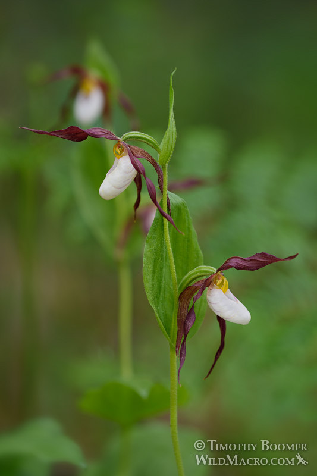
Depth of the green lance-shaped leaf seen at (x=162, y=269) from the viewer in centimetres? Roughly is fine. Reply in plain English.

Looks like 30 cm.

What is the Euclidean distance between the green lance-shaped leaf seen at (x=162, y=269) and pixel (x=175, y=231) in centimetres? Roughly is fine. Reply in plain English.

roughly 2 cm

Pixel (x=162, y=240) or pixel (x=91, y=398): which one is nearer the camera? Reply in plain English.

Pixel (x=162, y=240) is closer.

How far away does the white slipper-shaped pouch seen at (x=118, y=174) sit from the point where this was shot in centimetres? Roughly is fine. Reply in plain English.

It's 28 cm away.

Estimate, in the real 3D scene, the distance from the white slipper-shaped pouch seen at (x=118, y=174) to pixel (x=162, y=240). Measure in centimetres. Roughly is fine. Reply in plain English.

I get 4 cm.

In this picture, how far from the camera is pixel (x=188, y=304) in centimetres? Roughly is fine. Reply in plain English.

30 cm.

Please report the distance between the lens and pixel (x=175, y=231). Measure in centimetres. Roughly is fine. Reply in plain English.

31 cm.

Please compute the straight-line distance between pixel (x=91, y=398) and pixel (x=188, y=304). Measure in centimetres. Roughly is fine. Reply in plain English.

Just about 13 cm.

